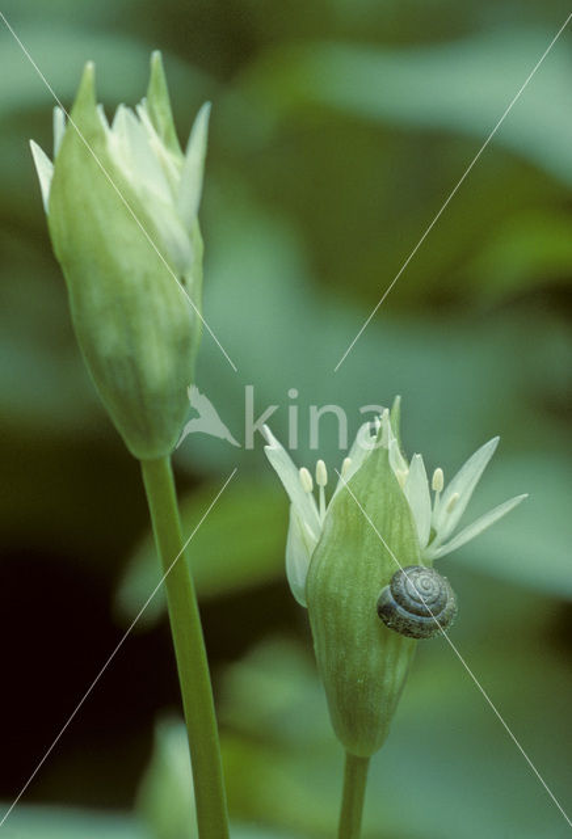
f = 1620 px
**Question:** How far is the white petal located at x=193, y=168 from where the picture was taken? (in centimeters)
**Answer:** About 12.7 cm.

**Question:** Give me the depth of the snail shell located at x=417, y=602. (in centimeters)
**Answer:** About 13.4 cm.

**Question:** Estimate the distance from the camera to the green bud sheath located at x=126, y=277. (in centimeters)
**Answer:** About 12.8 cm.

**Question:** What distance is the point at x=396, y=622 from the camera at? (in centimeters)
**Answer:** About 13.7 cm.

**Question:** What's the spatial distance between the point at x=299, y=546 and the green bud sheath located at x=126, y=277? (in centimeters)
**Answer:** About 3.1 cm.

